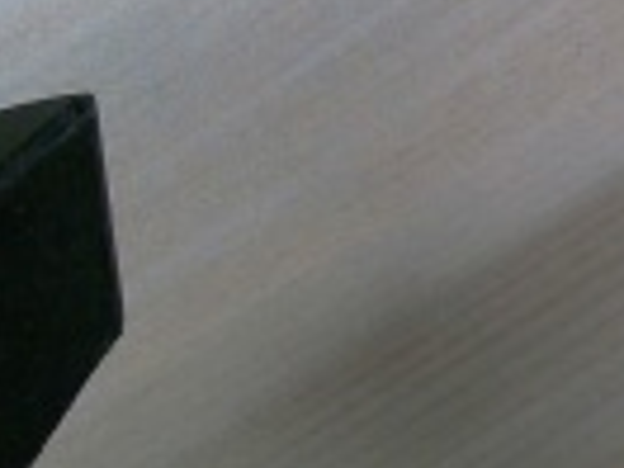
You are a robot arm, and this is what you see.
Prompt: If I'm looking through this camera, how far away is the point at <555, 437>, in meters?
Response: Approximately 0.133 m.

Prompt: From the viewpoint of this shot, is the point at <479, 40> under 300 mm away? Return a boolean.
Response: True

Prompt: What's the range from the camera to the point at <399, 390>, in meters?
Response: Looks like 0.136 m.

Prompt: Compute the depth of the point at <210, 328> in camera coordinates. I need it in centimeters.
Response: That's 13.9 cm.

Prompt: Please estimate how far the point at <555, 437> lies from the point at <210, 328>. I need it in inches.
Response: About 1.8 in, straight-line.

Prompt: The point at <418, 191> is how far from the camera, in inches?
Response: Maybe 5.3 in.

